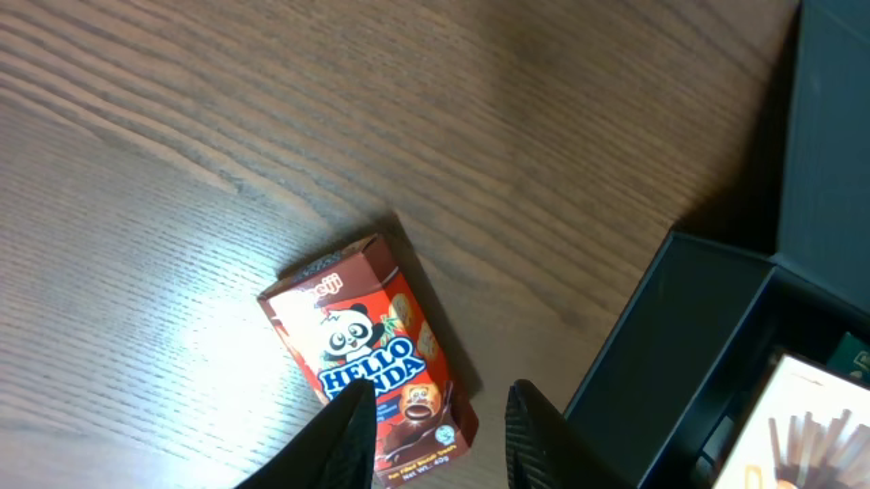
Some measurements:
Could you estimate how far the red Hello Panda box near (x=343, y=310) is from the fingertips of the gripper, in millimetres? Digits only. 151
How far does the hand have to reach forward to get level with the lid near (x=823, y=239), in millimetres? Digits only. 139
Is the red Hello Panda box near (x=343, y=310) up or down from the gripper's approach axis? down
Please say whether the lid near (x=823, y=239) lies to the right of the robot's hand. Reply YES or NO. YES
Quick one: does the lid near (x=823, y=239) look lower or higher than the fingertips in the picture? higher
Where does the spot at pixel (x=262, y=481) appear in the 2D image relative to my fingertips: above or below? below
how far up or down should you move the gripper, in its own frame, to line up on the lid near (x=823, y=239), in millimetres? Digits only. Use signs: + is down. 27
